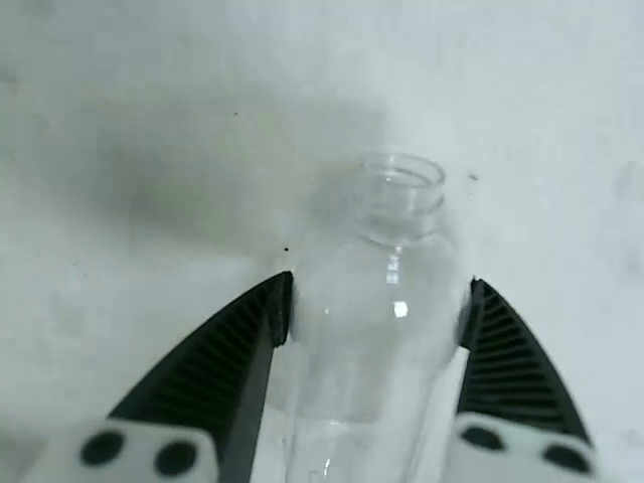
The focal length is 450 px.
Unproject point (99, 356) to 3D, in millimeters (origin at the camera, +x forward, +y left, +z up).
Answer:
(150, 77, -38)

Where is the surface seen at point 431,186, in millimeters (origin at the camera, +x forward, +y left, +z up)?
(113, -25, 14)

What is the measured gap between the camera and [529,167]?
10.8cm

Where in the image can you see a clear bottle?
[387,292]

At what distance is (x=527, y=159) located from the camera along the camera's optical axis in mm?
108

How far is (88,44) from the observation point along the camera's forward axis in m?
0.103

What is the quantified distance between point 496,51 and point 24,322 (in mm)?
158

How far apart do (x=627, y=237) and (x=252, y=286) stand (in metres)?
0.101

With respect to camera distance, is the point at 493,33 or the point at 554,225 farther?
the point at 554,225

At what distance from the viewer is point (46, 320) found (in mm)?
145

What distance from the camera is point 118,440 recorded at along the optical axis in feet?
0.241

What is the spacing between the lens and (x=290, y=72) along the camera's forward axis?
0.102m

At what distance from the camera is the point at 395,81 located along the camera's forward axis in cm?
10.1

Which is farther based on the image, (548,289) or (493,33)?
(548,289)

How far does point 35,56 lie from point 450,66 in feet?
0.310

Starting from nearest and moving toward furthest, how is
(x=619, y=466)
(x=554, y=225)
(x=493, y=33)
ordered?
(x=493, y=33), (x=554, y=225), (x=619, y=466)

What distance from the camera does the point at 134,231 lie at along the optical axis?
0.126 m

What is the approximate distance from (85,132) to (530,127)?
4.21 inches
